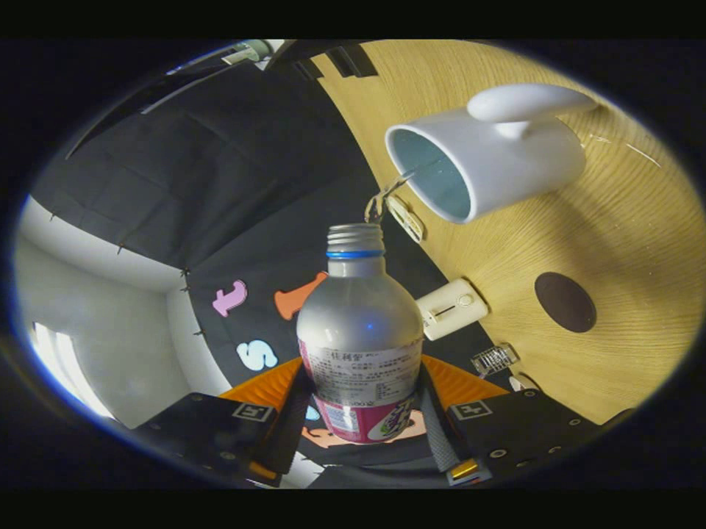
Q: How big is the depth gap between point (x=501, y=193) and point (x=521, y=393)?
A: around 4.3 centimetres
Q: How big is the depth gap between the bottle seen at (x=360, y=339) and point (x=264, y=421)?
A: around 3.0 centimetres
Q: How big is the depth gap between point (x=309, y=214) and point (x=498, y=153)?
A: around 96.2 centimetres
